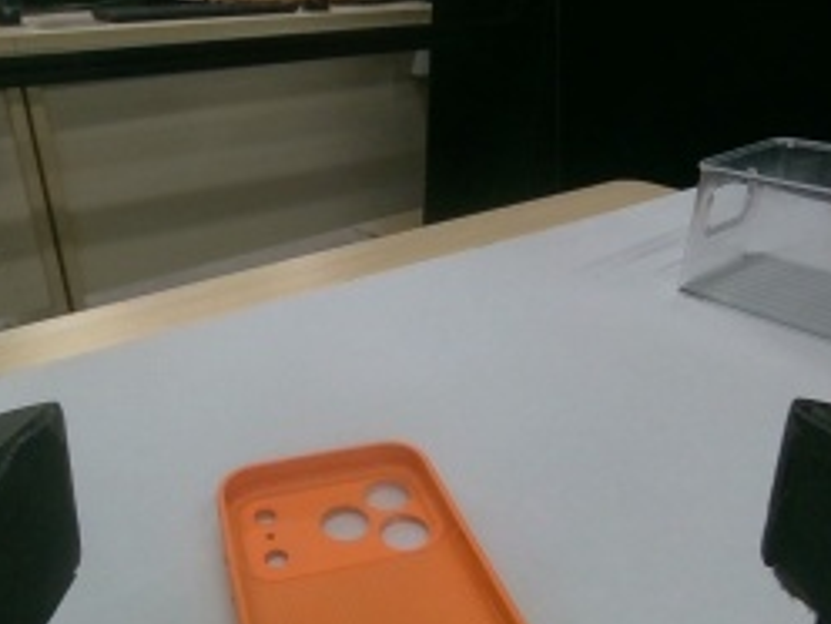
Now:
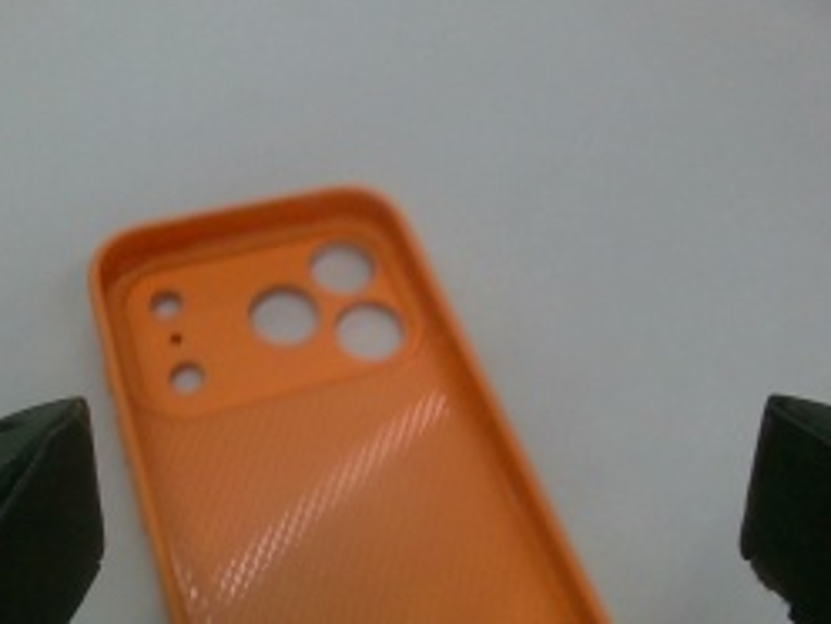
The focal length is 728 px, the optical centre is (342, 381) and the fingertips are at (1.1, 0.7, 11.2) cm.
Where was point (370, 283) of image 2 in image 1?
[406, 504]
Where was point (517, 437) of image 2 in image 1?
[512, 596]
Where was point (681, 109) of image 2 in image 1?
[645, 392]
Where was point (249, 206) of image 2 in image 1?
[323, 456]
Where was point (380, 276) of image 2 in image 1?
[413, 499]
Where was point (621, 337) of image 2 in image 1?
[596, 535]
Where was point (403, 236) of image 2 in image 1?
[428, 471]
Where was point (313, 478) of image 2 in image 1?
[360, 619]
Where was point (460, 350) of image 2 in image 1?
[468, 539]
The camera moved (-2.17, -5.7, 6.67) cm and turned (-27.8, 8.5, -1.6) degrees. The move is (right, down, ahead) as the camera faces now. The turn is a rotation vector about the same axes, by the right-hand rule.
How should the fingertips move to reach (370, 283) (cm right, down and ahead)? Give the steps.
In image 1: (406, 504)
Lens distortion: small
With the camera's turn undone = (406, 504) rotated by (27.8, -8.5, 1.6) degrees = (298, 141)
Disparity in y = 141 - 283 = -142 px
Pixels from centre = 141 - 381 = -240 px
Depth = (focal length · move down - pixels from centre · move ahead) / disparity = (728 · (-5.7) - (-240) · 6.67) / (-142) = (-4149.6 - (-1600.8)) / (-142) = -2548.8 / (-142) = 17.9 cm
Right of the camera = (x - centre x) · depth / focal length = (370 - 342) · 17.9 / 728 = 0.7 cm
Down from the camera = (y - centre y) · depth / focal length = (283 - 381) · 17.9 / 728 = -2.4 cm
Offset = (right, down, depth) - fingertips = (0.7, -2.4, 17.9) - (1.1, 0.7, 11.2) = (-0.4, -3.1, 6.7) cm
Between the fingers? no
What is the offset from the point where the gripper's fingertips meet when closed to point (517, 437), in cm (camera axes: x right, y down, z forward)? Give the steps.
In image 1: (512, 596)
Lens distortion: small
With the camera's turn undone = (512, 596) rotated by (27.8, -8.5, 1.6) degrees = (396, 237)
Disparity in y = 237 - 437 = -200 px
Pixels from centre = 237 - 381 = -144 px
Depth = (focal length · move down - pixels from centre · move ahead) / disparity = (728 · (-5.7) - (-144) · 6.67) / (-200) = (-4149.6 - (-960.48)) / (-200) = -3189.12 / (-200) = 15.9 cm
Right of the camera = (x - centre x) · depth / focal length = (517 - 342) · 15.9 / 728 = 3.8 cm
Down from the camera = (y - centre y) · depth / focal length = (437 - 381) · 15.9 / 728 = 1.2 cm
Offset = (right, down, depth) - fingertips = (3.8, 1.2, 15.9) - (1.1, 0.7, 11.2) = (2.7, 0.5, 4.7) cm
Between the fingers? no
